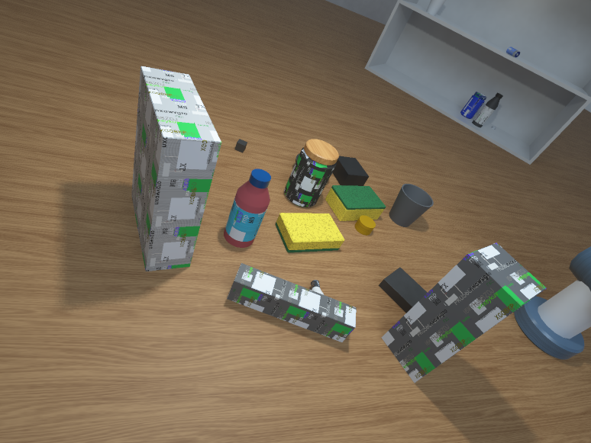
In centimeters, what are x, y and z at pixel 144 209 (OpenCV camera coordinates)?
(-19.9, -1.6, 45.0)

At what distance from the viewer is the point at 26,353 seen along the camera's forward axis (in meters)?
0.351

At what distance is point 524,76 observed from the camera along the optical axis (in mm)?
1661

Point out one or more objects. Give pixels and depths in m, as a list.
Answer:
- cup [408, 207]: 0.749 m
- box [402, 289]: 0.602 m
- block [350, 171]: 0.802 m

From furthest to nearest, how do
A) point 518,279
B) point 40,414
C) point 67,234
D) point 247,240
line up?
1. point 247,240
2. point 67,234
3. point 518,279
4. point 40,414

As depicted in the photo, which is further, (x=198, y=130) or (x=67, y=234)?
(x=67, y=234)

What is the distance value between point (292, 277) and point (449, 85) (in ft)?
5.661

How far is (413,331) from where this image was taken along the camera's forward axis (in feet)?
1.587

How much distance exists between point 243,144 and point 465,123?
50.82 inches

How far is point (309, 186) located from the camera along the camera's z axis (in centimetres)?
66.3

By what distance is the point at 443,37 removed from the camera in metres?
1.763

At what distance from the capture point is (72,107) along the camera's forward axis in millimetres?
670

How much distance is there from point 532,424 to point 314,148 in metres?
0.560

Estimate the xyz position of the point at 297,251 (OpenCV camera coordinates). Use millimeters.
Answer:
(3, 52, 599)

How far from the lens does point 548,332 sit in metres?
0.639

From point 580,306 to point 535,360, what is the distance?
0.124 m

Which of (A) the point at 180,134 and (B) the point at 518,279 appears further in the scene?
(B) the point at 518,279

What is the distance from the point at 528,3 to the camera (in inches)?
61.02
